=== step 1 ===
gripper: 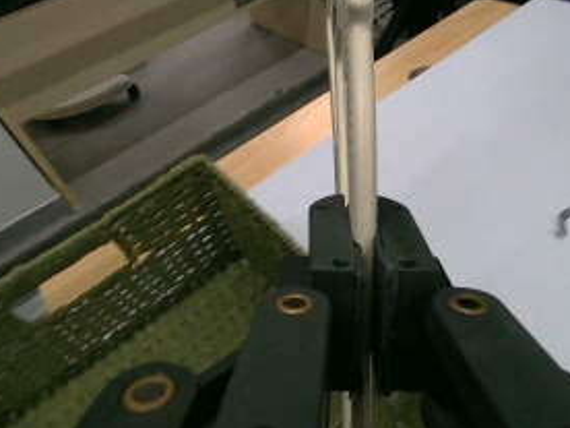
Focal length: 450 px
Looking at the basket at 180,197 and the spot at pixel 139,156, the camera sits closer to the basket at 180,197.
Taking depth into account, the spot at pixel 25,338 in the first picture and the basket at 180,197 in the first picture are 0.151 meters apart.
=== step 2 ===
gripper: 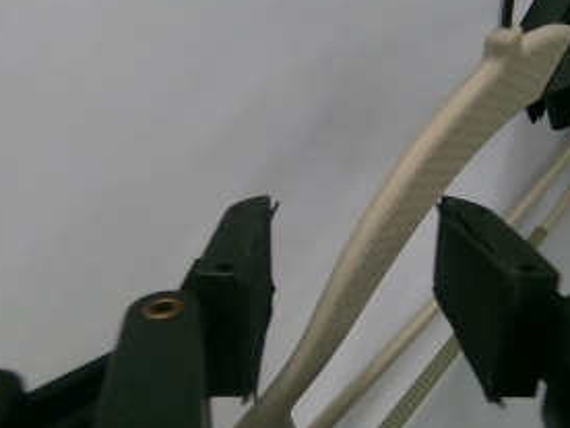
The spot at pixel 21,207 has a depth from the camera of 0.251 meters.
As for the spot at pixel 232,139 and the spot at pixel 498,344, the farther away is the spot at pixel 232,139.
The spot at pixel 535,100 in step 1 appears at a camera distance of 0.508 meters.
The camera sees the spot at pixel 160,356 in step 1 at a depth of 0.376 meters.
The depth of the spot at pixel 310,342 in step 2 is 0.090 meters.
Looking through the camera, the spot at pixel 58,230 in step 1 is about 1.453 meters away.
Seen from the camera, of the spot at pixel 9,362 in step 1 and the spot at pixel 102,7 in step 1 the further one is the spot at pixel 102,7 in step 1.
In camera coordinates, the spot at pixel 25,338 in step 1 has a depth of 0.339 meters.
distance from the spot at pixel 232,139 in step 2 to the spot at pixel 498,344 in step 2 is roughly 0.228 meters
